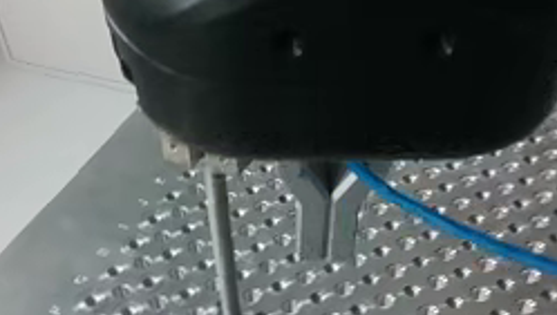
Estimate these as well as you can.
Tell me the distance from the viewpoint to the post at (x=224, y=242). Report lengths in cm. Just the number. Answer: 26.9
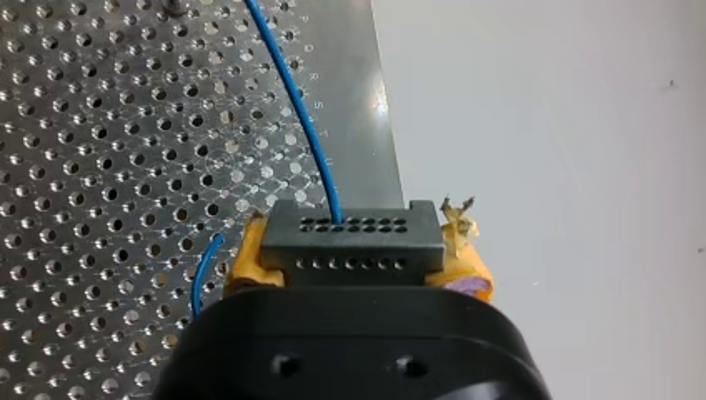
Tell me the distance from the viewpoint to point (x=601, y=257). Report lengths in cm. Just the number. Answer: 42.0
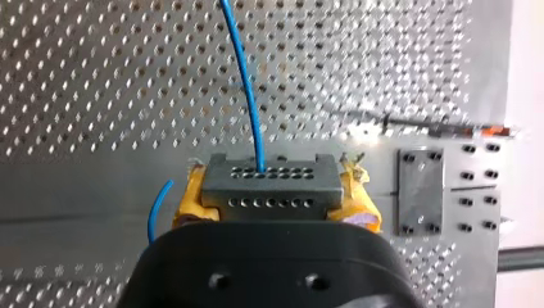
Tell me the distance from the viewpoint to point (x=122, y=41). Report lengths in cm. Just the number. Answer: 39.3
